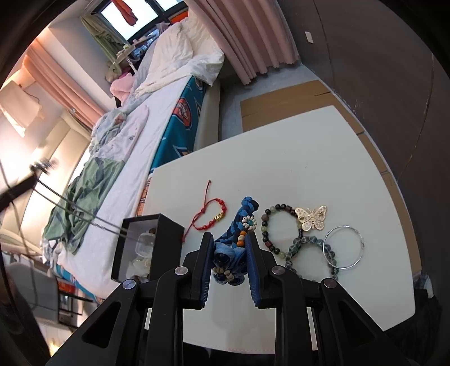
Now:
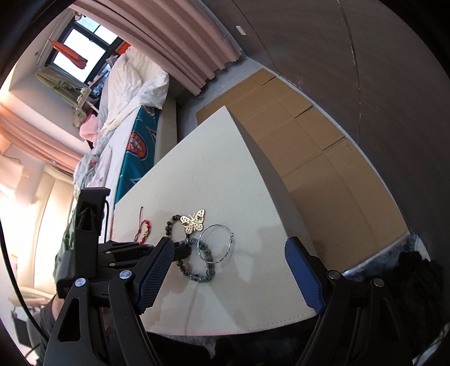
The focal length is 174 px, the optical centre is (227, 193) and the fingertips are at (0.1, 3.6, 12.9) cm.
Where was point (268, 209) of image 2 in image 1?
[395, 222]
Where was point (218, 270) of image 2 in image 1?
[342, 276]
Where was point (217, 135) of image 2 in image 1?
[326, 131]
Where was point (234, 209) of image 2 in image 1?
[364, 214]
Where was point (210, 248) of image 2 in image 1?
[334, 251]
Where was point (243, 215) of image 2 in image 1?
[374, 223]
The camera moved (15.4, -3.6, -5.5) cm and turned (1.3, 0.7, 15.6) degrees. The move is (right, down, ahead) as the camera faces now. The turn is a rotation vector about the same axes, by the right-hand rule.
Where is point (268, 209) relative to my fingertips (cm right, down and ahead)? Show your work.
Same point in image 1: (395, 222)
Lens distortion: too large to triangulate
Depth by eye ≈ 18.6 cm
Right of the camera = (x - centre x) * depth / focal length = (268 - 227) * 18.6 / 174 = 4.4 cm
Down from the camera = (y - centre y) * depth / focal length = (209 - 193) * 18.6 / 174 = 1.7 cm
Offset = (right, down, depth) - fingertips = (4.4, 1.7, 18.6) - (0.1, 3.6, 12.9) = (4.3, -1.9, 5.7) cm
Between the fingers? no
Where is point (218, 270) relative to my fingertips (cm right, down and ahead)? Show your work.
Same point in image 1: (342, 276)
Lens distortion: too large to triangulate
Depth by eye ≈ 19.5 cm
Right of the camera ≈ -1.1 cm
Down from the camera ≈ 9.2 cm
Offset = (right, down, depth) - fingertips = (-1.1, 9.2, 19.5) - (0.1, 3.6, 12.9) = (-1.2, 5.6, 6.6) cm
Between the fingers? no
